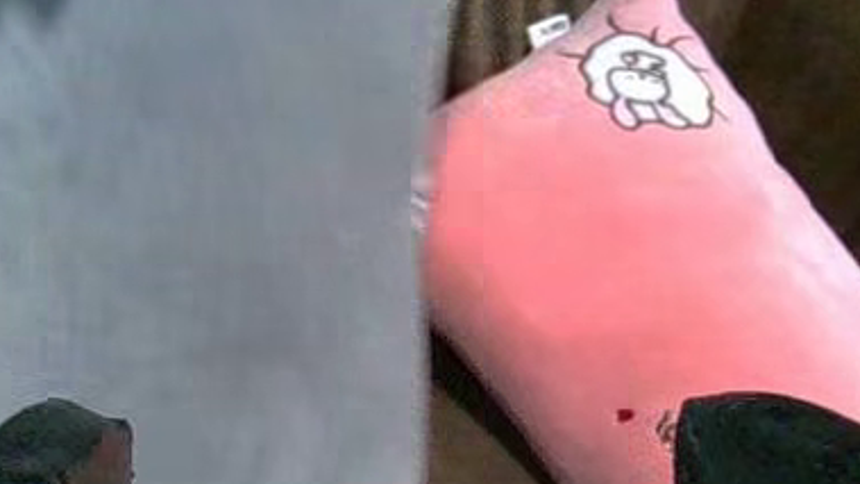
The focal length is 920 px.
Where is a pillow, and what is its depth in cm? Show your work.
Location: (627, 260)
Edges: (538, 450), (827, 227)
Apparent span = √((827 - 538)² + (450 - 227)²) = 365 px
Physical span ≈ 20.1 cm
Distance = focal length · physical span / apparent span = 920 · 20.1 / 365 = 50.7 cm
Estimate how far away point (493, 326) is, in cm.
51.5
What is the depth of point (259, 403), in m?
0.374
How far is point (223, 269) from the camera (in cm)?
35.6
